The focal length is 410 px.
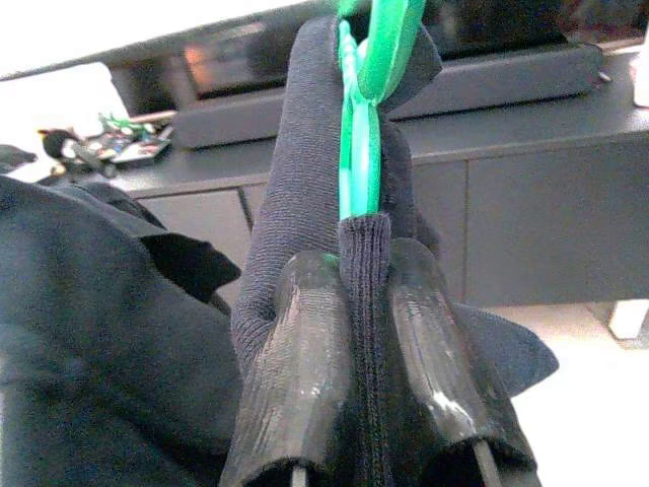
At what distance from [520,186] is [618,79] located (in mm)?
331

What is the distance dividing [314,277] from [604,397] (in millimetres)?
1027

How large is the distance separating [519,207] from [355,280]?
0.68m

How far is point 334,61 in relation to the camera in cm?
15.5

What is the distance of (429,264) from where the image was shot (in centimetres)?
7.9

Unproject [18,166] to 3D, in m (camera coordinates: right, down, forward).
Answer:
(-0.657, -0.159, 0.880)

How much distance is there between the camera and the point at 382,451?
64 millimetres

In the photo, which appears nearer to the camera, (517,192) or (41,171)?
(517,192)

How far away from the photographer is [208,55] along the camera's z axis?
2.871ft

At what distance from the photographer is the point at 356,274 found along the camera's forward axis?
73 mm

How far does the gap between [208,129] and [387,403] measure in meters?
0.85

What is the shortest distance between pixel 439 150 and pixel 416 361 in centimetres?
63.0

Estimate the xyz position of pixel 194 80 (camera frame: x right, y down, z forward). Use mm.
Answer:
(-293, -354, 910)

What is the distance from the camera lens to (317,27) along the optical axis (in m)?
0.17

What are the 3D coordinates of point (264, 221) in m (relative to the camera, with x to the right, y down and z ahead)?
(-0.019, -0.006, 0.122)

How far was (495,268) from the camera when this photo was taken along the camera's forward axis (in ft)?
2.49

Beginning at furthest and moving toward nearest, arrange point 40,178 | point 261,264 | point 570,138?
point 40,178 > point 570,138 > point 261,264

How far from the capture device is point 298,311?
0.216 feet

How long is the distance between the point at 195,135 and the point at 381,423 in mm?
871

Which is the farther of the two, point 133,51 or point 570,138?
point 133,51

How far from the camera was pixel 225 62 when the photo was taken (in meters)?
0.88

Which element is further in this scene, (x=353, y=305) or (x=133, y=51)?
(x=133, y=51)

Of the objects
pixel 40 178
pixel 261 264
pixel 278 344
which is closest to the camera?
pixel 278 344
